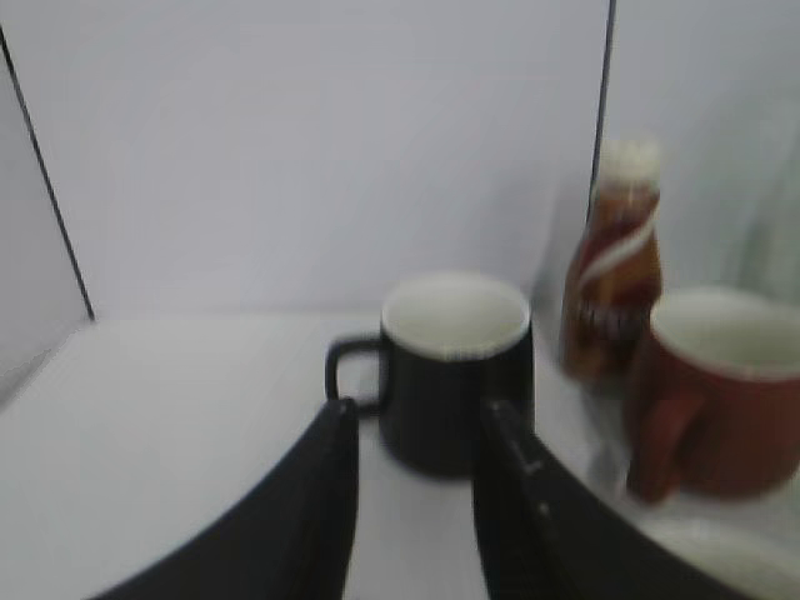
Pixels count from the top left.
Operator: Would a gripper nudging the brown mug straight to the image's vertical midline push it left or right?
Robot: left
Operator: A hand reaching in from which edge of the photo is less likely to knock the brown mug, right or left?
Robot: left
